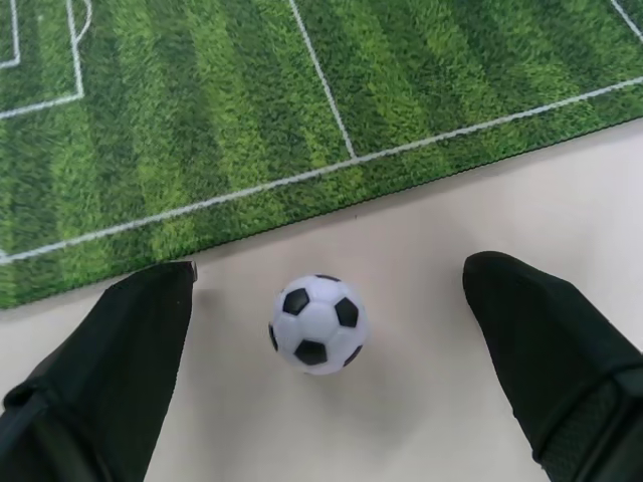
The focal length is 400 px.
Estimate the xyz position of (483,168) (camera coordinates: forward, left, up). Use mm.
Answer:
(122, -52, 22)

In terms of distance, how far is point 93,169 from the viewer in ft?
0.387

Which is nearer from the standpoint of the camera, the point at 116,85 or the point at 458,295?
the point at 458,295

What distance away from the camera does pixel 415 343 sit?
0.103 metres

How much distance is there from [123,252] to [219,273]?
0.089 feet

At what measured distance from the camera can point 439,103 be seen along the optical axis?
0.425ft

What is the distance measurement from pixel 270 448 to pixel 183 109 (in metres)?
0.103

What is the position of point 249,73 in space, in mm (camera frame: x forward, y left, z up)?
(133, 22, 56)

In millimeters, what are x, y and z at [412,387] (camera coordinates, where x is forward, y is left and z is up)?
(100, -24, -37)

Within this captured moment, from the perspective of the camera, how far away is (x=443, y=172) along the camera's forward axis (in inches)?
4.77

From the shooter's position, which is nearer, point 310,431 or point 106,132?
point 310,431

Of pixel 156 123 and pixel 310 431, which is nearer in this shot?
pixel 310 431

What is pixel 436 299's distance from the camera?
108 mm

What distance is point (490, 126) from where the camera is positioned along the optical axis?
0.416 ft

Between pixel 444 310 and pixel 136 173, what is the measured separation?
0.318ft

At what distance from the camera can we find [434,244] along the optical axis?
11.4 cm

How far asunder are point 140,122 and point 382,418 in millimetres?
112

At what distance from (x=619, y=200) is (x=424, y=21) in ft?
0.291

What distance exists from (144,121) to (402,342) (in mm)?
103

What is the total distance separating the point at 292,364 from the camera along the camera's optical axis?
0.300 feet

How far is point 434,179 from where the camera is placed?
0.395 ft
